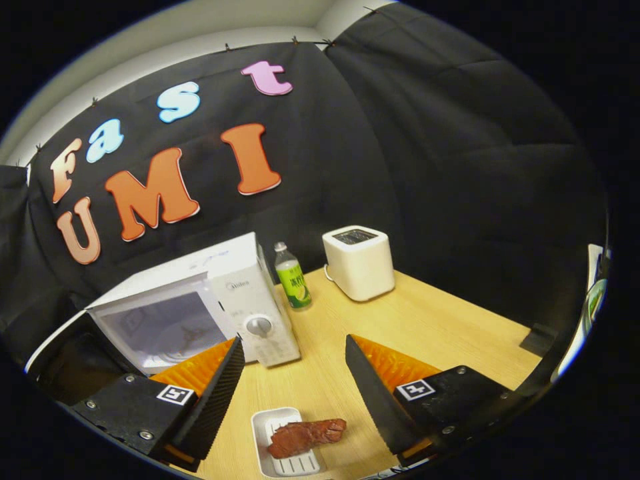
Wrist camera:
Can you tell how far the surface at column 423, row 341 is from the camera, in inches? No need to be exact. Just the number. 13
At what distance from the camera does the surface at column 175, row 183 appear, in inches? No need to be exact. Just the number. 24
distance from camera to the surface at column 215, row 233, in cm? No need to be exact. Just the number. 69
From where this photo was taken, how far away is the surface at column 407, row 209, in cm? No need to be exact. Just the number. 91
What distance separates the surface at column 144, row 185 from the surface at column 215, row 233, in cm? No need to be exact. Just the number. 36
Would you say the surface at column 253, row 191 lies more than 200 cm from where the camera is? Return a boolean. False
